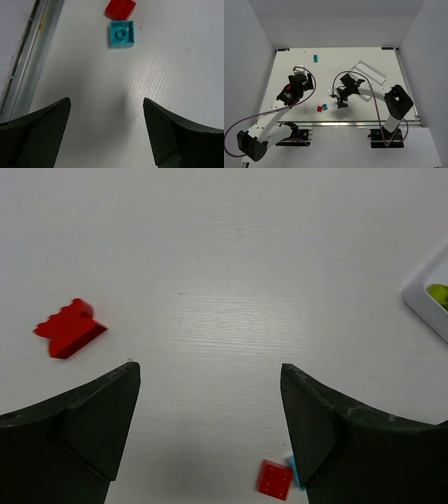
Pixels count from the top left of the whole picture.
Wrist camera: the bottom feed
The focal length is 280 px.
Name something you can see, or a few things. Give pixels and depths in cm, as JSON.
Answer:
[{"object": "lime green lego", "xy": [439, 294], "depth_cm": 33.3}, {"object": "red sloped lego", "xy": [70, 327], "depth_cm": 30.5}]

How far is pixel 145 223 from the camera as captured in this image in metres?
0.36

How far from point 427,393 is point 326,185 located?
30.3cm

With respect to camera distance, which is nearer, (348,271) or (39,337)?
(39,337)

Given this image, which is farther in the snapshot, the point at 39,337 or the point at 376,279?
the point at 376,279

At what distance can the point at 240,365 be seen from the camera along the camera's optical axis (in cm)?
33.6

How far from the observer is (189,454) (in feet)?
1.05

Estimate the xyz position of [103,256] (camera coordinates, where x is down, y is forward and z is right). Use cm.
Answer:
(-10.6, 35.2, -14.9)

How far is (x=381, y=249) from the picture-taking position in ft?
1.19

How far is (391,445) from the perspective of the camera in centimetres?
5.9

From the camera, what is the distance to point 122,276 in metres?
0.35

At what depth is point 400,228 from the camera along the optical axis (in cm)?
36.8

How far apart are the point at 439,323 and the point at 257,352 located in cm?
22.6

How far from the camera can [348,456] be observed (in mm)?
77

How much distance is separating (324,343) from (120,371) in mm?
282

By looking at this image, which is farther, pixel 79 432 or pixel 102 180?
pixel 102 180

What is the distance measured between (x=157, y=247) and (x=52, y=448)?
12.79 inches

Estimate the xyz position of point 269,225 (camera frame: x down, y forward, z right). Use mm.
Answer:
(-150, 364, 68)
